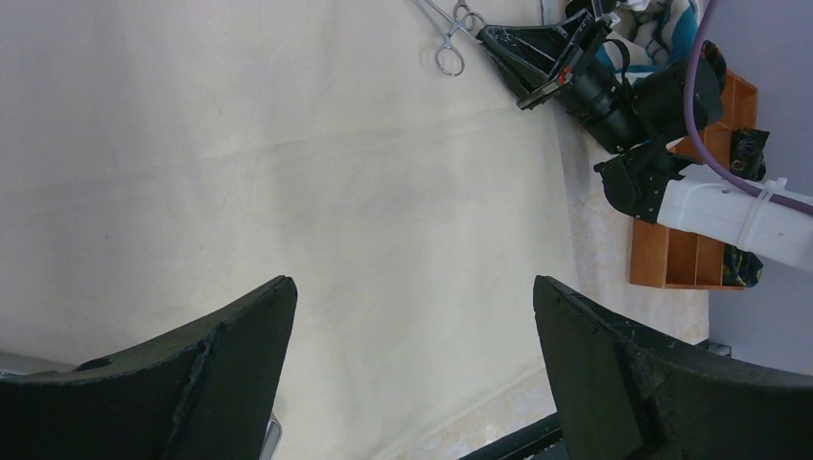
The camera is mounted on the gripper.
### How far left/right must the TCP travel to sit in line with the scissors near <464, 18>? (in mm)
Measured left/right from the fingertips, the scissors near <464, 18> sits 52mm right.

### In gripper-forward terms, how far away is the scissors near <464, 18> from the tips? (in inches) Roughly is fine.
The remaining forward travel before the fingers are even with the scissors near <464, 18> is 14in.

